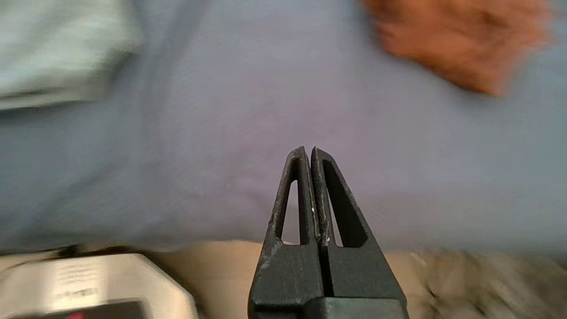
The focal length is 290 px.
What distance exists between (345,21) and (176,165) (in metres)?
0.31

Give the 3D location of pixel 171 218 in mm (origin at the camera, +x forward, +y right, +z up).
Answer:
(364, -145, -73)

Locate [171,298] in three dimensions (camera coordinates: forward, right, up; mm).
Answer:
(667, -266, -322)

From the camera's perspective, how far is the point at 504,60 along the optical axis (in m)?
0.38

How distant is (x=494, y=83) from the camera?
1.239ft

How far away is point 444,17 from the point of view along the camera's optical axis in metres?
0.38

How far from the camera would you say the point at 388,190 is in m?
0.37

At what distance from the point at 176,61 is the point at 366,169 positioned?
0.944ft

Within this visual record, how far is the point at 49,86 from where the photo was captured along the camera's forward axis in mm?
317

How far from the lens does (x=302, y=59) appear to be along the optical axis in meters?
0.40

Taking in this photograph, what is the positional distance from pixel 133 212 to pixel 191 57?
0.21 m

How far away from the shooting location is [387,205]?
36.8 cm

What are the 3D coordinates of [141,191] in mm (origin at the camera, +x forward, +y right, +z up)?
(356, -178, -38)

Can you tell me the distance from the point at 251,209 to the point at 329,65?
22.2 centimetres

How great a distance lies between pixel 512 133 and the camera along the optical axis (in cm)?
39.1

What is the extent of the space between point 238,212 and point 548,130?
0.44m

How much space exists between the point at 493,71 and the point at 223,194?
0.39 m

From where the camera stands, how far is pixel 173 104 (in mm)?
367
